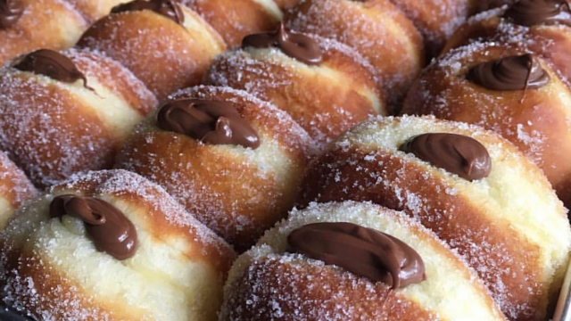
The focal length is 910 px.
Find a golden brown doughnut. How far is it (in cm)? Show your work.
Location: (224, 165)
Edge pixels: (131, 136), (299, 183)
Span in pixels = sqrt((299 - 131)**2 + (183 - 136)**2) = 174 px
Physical span ~ 8.0 cm
Distance from the camera = focal length * physical span / span in pixels = 910 * 8.0 / 174 = 41.8 cm
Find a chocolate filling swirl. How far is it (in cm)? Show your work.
Location: (360, 251)
Edge pixels: (291, 234), (423, 271)
Span in pixels = sqrt((423 - 291)**2 + (271 - 234)**2) = 137 px
Physical span ~ 5.1 cm
Distance from the camera = focal length * physical span / span in pixels = 910 * 5.1 / 137 = 33.9 cm
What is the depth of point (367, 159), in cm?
39.4
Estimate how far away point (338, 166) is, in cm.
40.3
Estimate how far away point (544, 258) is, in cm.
37.8
